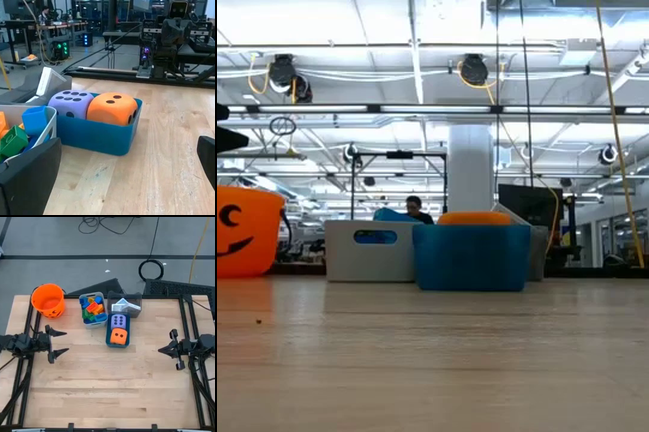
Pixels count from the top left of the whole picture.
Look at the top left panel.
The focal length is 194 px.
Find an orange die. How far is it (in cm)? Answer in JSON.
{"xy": [112, 109], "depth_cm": 34.7}
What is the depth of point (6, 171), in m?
0.066
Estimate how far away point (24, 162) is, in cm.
7.3
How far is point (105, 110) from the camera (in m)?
0.347
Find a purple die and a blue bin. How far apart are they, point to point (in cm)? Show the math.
Purple die: at (69, 104), depth ≈ 36.1 cm
Blue bin: at (96, 134), depth ≈ 33.9 cm
Gap across the image ≈ 7.4 cm
Depth gap = 36.1 − 33.9 = 2.2 cm
Straight-line distance = √(gap across the image² + depth gap²) = √(7.4² + 2.2²) = 7.7 cm
